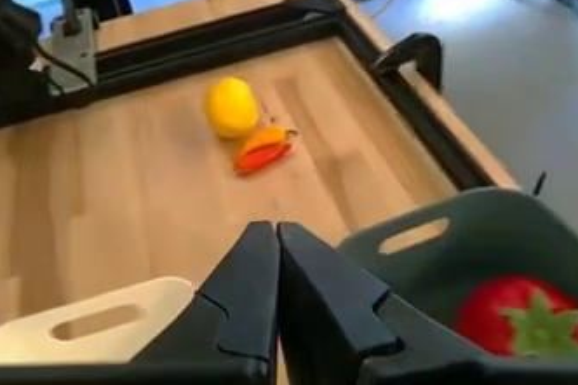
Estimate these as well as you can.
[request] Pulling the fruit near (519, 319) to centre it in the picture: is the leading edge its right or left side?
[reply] left
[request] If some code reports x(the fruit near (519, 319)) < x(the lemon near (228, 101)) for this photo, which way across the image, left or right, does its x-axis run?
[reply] left
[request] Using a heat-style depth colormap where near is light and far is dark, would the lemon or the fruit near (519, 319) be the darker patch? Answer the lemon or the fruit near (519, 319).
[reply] the lemon
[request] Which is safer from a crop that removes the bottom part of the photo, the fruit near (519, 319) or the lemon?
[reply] the lemon
